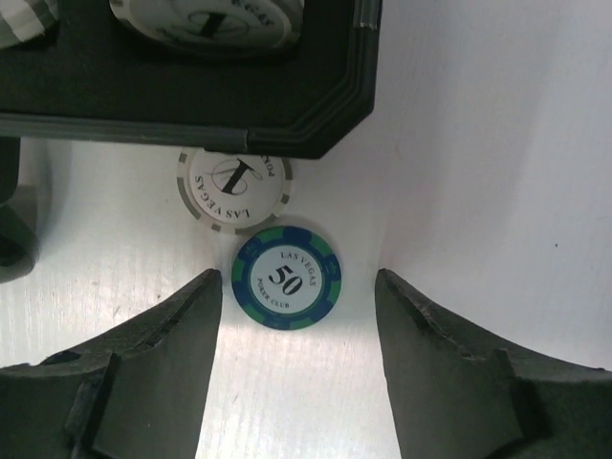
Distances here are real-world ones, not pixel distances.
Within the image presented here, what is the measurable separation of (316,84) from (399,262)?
8.2cm

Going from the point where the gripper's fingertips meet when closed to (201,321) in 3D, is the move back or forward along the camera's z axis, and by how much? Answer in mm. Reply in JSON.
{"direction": "back", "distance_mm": 36}

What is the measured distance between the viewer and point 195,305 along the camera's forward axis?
108mm

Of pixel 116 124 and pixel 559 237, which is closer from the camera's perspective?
pixel 116 124

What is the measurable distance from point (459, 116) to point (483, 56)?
0.020 meters

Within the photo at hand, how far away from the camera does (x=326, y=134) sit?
0.293ft

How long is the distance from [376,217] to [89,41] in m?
0.100

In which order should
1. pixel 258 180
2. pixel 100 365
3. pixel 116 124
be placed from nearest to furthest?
pixel 100 365, pixel 116 124, pixel 258 180

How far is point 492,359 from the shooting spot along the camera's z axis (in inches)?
2.81

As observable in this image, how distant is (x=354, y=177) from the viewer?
143 mm

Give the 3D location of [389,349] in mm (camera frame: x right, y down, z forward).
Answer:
(25, 36, 124)

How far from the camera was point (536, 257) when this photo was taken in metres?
0.149

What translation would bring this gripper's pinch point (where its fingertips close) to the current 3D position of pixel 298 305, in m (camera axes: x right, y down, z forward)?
(0.000, 0.011, 0.004)

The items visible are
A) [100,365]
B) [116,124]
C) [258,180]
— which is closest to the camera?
[100,365]

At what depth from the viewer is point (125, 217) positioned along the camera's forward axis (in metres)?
0.148

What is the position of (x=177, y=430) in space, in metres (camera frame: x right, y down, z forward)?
(-0.029, 0.046, 0.093)

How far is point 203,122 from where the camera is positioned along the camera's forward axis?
0.295ft

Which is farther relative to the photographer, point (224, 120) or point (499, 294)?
point (499, 294)

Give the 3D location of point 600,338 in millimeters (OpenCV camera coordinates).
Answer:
(112, 42, 157)

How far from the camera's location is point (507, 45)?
0.132m

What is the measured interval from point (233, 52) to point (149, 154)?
6.4cm

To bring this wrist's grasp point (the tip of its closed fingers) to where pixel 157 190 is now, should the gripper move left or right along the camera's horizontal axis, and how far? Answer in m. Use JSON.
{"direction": "left", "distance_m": 0.050}

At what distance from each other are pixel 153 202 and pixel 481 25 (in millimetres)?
125

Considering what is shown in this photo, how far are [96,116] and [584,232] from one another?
0.159 m

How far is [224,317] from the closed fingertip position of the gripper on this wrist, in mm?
34

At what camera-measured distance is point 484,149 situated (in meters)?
0.141

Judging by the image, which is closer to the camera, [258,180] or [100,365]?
[100,365]
